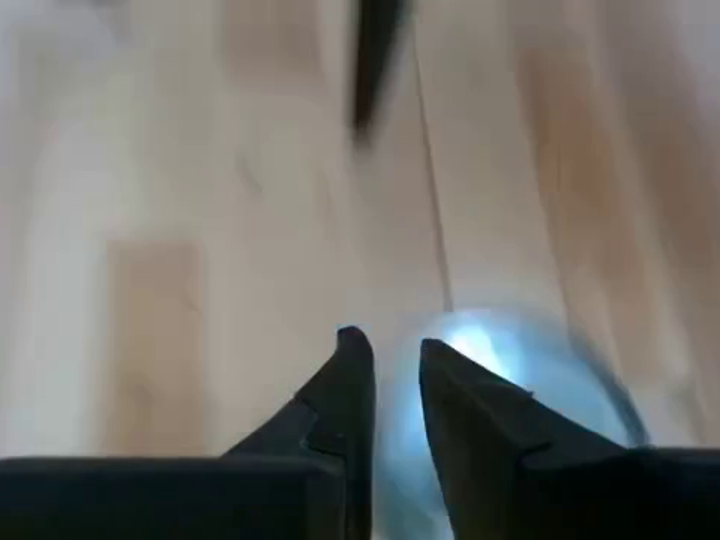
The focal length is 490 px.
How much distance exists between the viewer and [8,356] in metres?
0.171

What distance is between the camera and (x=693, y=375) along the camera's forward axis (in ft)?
0.602

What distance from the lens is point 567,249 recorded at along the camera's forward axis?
197mm

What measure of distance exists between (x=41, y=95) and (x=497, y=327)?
211 mm

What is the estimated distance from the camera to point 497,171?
0.206 m

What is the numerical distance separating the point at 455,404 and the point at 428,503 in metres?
0.072

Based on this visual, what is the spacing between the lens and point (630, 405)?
0.583ft

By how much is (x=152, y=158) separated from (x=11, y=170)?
5.6 centimetres

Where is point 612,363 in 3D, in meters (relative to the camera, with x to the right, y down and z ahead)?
(0.095, 0.035, 0.183)

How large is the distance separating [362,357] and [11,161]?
18.4cm

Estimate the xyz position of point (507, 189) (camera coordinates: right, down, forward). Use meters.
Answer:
(0.061, -0.033, 0.204)

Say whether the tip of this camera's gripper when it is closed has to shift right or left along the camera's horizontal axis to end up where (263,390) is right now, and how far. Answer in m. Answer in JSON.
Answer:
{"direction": "left", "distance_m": 0.044}

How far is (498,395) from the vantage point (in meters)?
0.076

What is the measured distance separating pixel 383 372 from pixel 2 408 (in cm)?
13.3

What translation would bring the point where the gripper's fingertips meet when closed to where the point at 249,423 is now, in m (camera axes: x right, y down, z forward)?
(-0.048, 0.034, 0.060)

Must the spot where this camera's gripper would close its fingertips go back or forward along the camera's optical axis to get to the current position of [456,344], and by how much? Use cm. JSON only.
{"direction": "forward", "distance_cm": 7.2}

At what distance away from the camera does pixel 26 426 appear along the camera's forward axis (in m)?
0.164

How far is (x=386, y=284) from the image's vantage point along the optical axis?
18.8 cm

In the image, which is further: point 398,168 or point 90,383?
point 398,168

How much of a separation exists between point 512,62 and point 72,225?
0.659 feet

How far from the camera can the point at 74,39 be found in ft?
0.704

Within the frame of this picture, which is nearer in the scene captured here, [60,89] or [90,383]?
[90,383]

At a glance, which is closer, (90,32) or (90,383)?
(90,383)

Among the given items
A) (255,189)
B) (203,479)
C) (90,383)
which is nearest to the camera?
(203,479)

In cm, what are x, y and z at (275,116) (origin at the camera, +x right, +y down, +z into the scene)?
(-3.6, -6.5, 20.8)

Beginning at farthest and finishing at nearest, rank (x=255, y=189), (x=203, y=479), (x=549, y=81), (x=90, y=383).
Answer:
(x=549, y=81) → (x=255, y=189) → (x=90, y=383) → (x=203, y=479)

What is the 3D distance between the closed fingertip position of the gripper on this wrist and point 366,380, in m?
0.027
